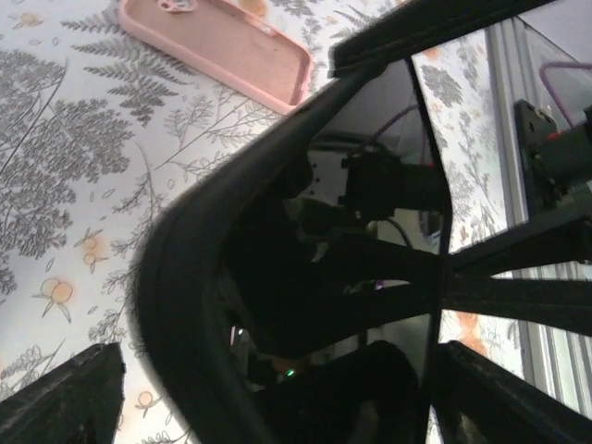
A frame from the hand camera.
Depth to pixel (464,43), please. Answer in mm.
about 537 mm
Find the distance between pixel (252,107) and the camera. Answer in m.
about 0.313 m
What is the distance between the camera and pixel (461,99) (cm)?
about 47.7 cm
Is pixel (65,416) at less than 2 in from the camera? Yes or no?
no
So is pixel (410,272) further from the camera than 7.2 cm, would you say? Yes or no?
yes
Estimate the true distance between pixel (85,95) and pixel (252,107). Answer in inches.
about 4.8 in
